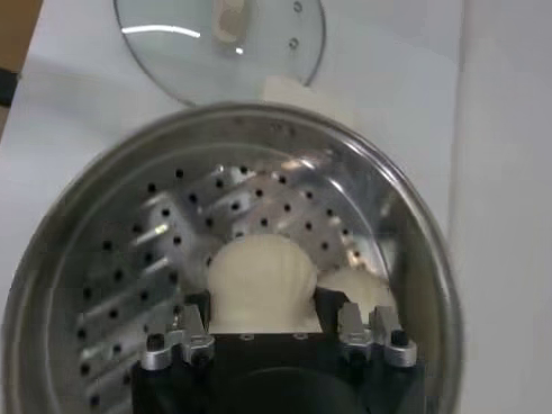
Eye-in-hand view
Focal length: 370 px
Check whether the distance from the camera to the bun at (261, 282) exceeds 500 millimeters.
no

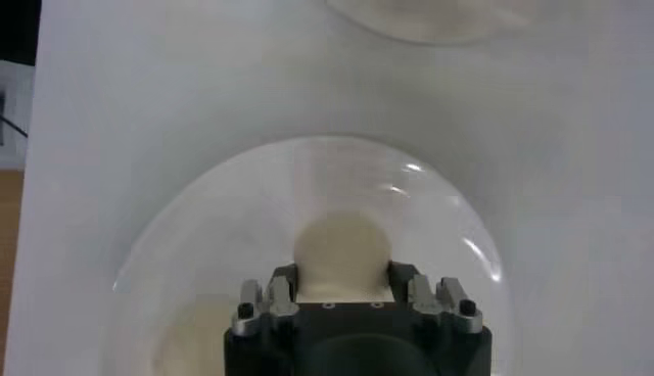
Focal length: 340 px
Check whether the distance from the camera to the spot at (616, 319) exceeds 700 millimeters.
no

